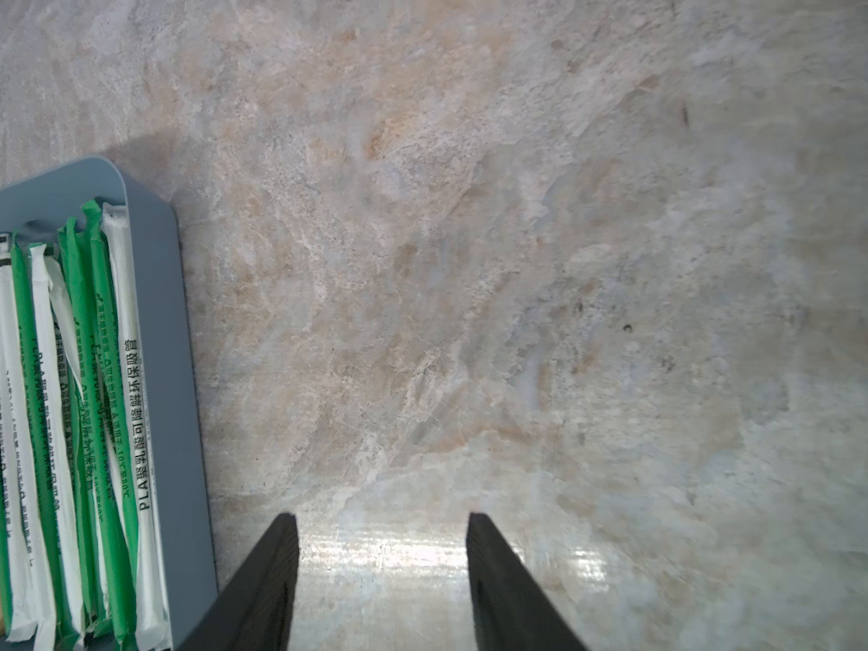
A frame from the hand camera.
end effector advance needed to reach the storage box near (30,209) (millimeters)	172
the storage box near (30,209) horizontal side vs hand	left
